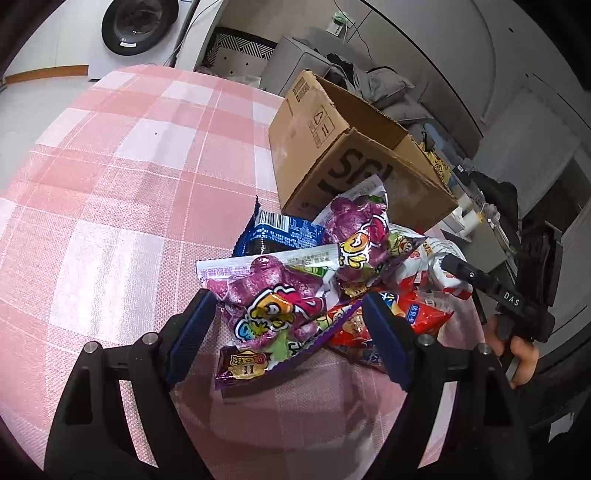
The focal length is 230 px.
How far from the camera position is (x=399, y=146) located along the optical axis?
0.32 meters

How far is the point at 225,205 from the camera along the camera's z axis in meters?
0.19

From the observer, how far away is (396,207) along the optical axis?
0.23 metres

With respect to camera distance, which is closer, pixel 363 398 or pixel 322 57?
pixel 363 398

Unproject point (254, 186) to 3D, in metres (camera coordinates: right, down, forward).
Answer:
(-0.041, -0.053, 0.220)

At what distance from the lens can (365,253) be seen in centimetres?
15.5

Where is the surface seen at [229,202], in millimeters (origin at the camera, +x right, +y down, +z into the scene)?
(-57, -33, 193)

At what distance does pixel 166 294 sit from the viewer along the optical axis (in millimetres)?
122

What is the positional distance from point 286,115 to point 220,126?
88 mm

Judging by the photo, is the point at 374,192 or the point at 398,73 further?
the point at 398,73

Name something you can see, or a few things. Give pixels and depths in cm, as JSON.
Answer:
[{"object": "blue packet", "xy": [284, 233], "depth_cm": 16.2}, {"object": "purple candy bag", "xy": [273, 314], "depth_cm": 11.9}, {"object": "open cardboard box", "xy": [333, 148], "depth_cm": 15.5}, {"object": "red bag", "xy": [418, 314], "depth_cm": 13.1}, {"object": "pink checked tablecloth", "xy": [129, 222], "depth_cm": 13.0}]

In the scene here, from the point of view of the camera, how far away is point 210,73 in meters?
1.28

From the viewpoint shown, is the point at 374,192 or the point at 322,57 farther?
the point at 322,57

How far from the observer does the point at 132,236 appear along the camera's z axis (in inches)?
5.01

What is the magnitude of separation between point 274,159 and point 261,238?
128 millimetres

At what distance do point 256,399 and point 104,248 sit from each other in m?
0.14

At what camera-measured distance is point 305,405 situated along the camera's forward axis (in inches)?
4.80

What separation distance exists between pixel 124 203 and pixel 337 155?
165 millimetres
